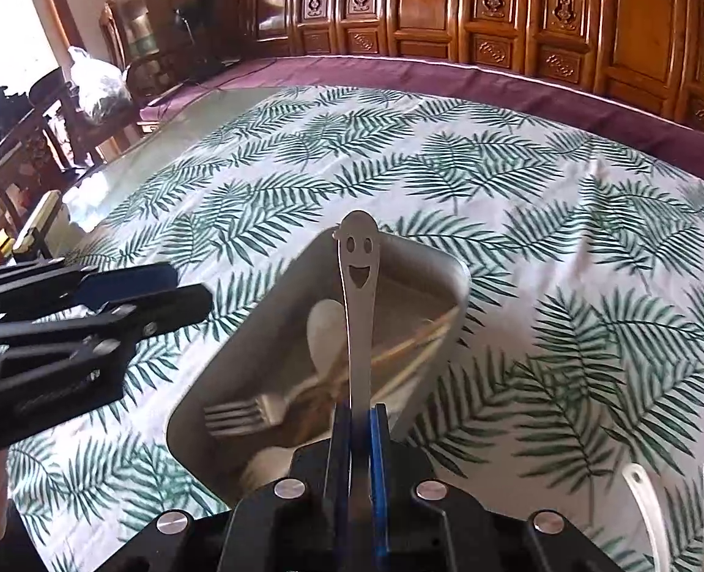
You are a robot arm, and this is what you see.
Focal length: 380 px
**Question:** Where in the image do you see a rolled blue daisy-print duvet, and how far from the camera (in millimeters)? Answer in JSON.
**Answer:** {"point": null, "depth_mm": null}

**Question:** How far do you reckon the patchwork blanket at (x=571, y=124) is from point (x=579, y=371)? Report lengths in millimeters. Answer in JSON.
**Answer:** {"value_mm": null}

**Question:** What is the depth value of the white plastic spoon at (x=646, y=497)? Report lengths in millimeters. Answer in JSON.
**Answer:** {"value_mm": 151}

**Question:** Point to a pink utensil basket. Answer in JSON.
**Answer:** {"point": null}

